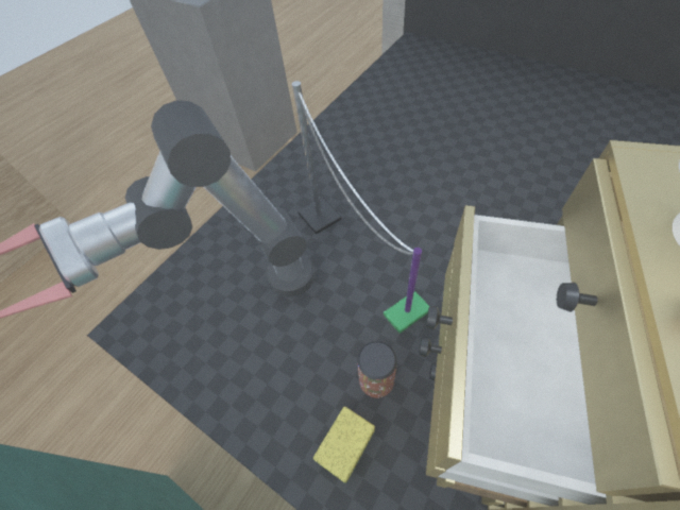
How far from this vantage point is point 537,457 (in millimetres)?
380

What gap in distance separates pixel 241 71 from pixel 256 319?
61.68 inches

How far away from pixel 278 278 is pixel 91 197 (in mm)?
2077

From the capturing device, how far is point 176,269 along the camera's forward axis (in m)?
0.906

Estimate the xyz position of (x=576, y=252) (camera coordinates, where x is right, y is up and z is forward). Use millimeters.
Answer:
(248, 3, 389)

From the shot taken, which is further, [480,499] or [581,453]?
[480,499]

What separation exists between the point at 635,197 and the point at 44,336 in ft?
7.382

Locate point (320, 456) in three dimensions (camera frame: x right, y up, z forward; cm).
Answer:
(-3.3, -33.6, 61.8)

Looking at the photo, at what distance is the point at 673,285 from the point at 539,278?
8.44 inches

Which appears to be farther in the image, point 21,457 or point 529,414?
point 21,457

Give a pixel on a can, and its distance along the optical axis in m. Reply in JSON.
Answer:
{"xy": [376, 369], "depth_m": 0.609}

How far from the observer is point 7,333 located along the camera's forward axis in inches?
70.57

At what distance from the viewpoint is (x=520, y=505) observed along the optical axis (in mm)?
498

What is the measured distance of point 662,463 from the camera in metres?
0.228

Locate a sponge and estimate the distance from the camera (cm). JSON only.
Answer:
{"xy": [344, 444], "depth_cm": 62.6}

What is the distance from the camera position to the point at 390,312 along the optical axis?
782 millimetres

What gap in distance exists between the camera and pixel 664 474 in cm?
22.5

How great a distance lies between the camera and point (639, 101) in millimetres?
1145

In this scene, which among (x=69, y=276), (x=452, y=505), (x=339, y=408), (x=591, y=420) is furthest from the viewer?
(x=339, y=408)
